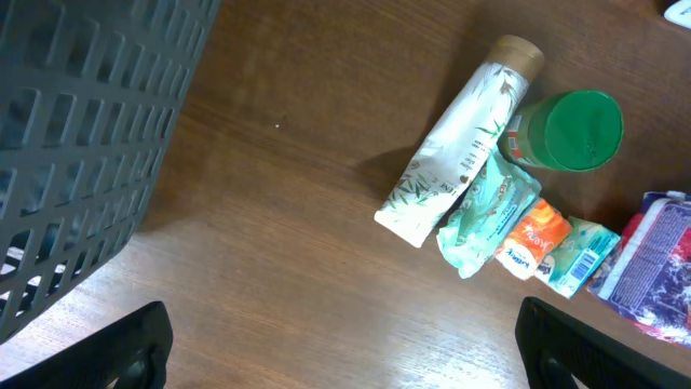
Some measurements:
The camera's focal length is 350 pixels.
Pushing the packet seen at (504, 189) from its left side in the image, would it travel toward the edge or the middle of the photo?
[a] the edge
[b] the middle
a
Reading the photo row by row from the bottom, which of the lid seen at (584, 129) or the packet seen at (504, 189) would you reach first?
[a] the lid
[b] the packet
b
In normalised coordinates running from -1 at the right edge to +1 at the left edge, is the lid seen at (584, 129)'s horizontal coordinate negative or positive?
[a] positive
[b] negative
b
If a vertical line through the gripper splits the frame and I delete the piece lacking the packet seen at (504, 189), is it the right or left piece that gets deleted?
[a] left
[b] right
a
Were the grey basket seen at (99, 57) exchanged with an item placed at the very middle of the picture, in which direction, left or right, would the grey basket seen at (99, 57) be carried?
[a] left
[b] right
b
